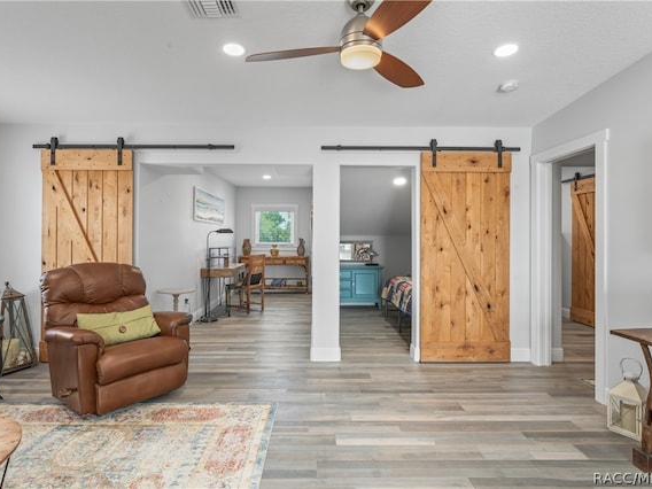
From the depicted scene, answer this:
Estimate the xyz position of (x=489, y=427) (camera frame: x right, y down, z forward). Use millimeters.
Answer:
(1102, 1236, 2413)

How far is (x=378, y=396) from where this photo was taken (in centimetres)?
288

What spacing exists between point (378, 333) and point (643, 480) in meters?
3.04

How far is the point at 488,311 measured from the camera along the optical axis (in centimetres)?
378

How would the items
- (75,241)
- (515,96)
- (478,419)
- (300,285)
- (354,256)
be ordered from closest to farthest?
(478,419)
(515,96)
(75,241)
(354,256)
(300,285)

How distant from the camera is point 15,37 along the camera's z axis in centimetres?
209

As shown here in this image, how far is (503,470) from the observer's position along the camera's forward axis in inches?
77.7

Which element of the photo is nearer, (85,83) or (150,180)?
(85,83)

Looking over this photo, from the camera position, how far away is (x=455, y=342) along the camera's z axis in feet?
12.3

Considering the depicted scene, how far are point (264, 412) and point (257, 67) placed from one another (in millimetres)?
2494

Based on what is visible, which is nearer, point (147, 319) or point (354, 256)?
point (147, 319)

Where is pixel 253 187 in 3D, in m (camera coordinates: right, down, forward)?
(-1.73, -1.35, 8.32)

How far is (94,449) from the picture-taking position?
6.82 ft

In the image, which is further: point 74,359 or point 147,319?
point 147,319

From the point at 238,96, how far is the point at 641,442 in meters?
3.70

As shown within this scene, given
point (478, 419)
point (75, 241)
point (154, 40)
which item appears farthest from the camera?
point (75, 241)

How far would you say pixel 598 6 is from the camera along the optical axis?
1877 mm

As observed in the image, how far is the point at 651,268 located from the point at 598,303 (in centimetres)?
50

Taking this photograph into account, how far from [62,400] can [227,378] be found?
48.8 inches

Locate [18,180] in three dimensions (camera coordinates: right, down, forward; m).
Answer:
(-3.23, -0.67, 3.62)

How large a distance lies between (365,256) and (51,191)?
485 centimetres

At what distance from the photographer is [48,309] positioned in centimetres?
265

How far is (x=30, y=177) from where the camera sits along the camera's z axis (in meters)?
3.63
